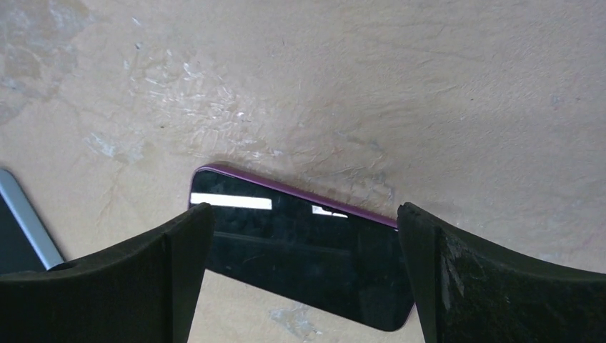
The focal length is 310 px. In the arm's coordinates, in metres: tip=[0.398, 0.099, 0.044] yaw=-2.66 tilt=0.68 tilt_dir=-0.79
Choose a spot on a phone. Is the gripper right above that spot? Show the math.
Phone: at (310, 248)
Going straight down, the gripper lands at: (318, 189)
Gap right in the image ≈ -0.004 m
Gap up in the image ≈ -0.035 m
Image right, in the arm's axes = (cos(yaw), sin(yaw)) = (cos(-2.66), sin(-2.66)) = (-0.886, -0.463)
Image up, in the arm's axes = (-sin(yaw), cos(yaw)) = (0.463, -0.886)
Move = gap right × image right + gap up × image up = -0.004 × (-0.886, -0.463) + (-0.035) × (0.463, -0.886) = (-0.013, 0.033) m
Goal = tip + move = (0.398, 0.099) + (-0.013, 0.033) = (0.385, 0.132) m
Length of the move = √((-0.013)² + 0.033²) = 0.035 m
Lined up (within 0.02 m)? 0.035 ≥ 0.02, so no
